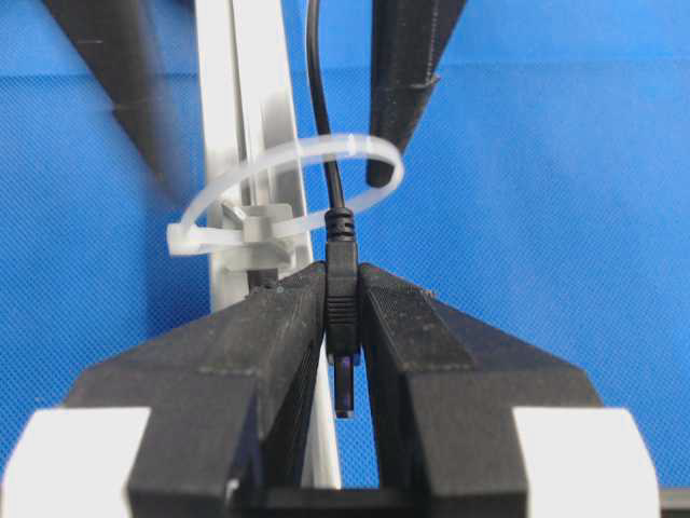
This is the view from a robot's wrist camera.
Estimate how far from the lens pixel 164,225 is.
22.2 centimetres
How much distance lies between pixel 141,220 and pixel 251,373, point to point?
15.9 centimetres
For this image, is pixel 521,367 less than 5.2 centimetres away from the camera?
Nope
